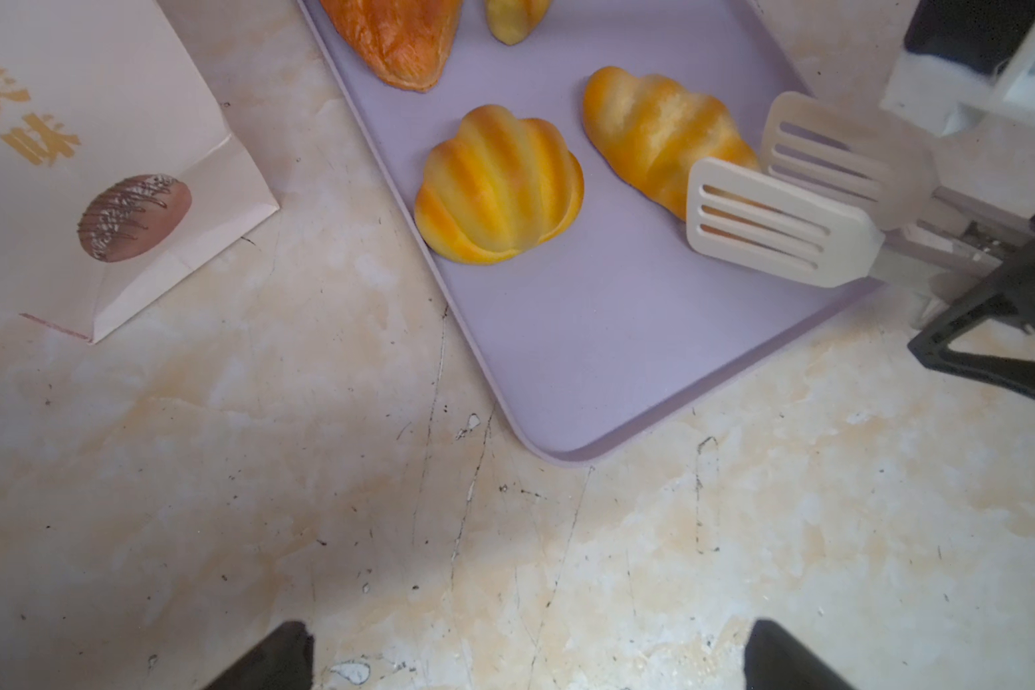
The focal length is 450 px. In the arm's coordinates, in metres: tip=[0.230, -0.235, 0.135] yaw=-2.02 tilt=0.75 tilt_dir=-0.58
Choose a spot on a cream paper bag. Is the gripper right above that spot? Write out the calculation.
Cream paper bag: at (72, 178)
Going straight down, the gripper lands at: (492, 583)
Offset right in the picture ≈ -0.155 m
Offset up in the picture ≈ 0.137 m
Picture right, in the arm's axes = (cos(yaw), sin(yaw)) = (cos(-2.02), sin(-2.02)) = (-0.434, -0.901)
Picture up, in the arm's axes = (-sin(yaw), cos(yaw)) = (0.901, -0.434)
Move = offset right × picture right + offset up × picture up = -0.155 × (-0.434, -0.901) + 0.137 × (0.901, -0.434) = (0.191, 0.080) m
New position = tip + move = (0.230, -0.235) + (0.191, 0.080) = (0.421, -0.155) m
Length of the move = √(0.191² + 0.080²) = 0.207 m
Lined up (within 0.02 m)? 0.207 ≥ 0.02, so no
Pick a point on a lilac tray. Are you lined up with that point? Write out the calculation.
Lilac tray: at (608, 325)
Going straight down, the gripper lands at: (492, 583)
Offset right in the picture ≈ 0.063 m
Offset up in the picture ≈ 0.126 m
Picture right, in the arm's axes = (cos(yaw), sin(yaw)) = (cos(-2.02), sin(-2.02)) = (-0.434, -0.901)
Picture up, in the arm's axes = (-sin(yaw), cos(yaw)) = (0.901, -0.434)
Move = offset right × picture right + offset up × picture up = 0.063 × (-0.434, -0.901) + 0.126 × (0.901, -0.434) = (0.086, -0.111) m
New position = tip + move = (0.230, -0.235) + (0.086, -0.111) = (0.316, -0.346) m
Length of the move = √(0.086² + (-0.111)²) = 0.140 m
Lined up (within 0.02 m)? 0.140 ≥ 0.02, so no
